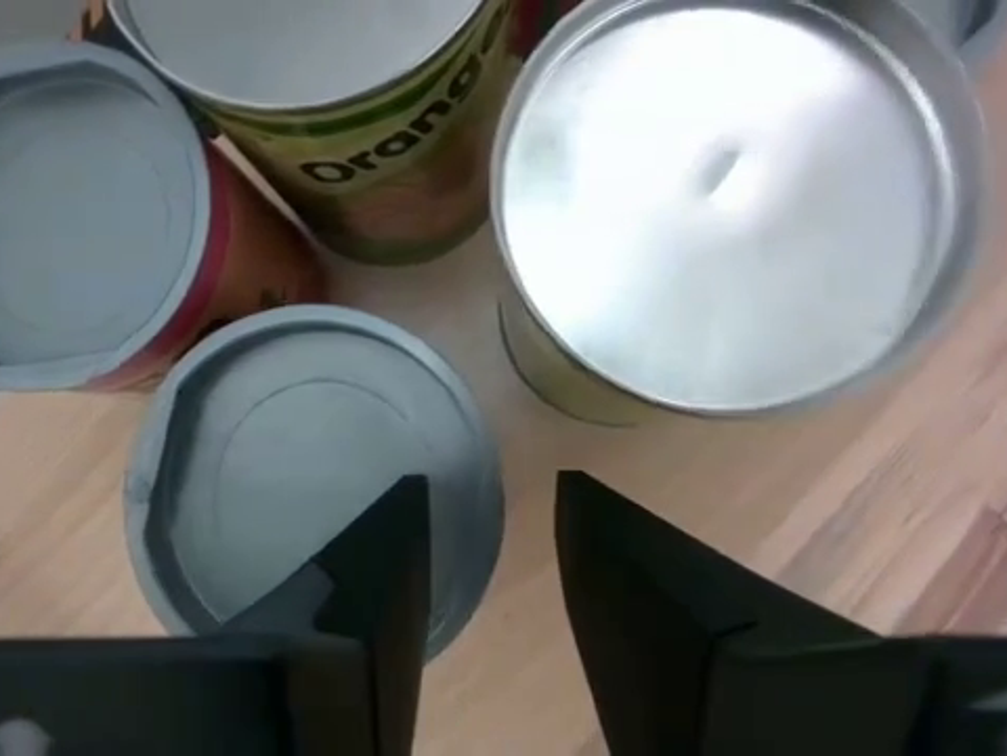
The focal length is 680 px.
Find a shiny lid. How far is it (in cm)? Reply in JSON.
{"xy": [724, 200], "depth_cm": 9.4}
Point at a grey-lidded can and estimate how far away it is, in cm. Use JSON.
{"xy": [296, 473], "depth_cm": 11.3}
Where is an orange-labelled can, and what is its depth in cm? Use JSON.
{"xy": [361, 145], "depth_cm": 11.8}
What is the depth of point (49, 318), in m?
0.125
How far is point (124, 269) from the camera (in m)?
0.124
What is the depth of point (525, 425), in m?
0.188
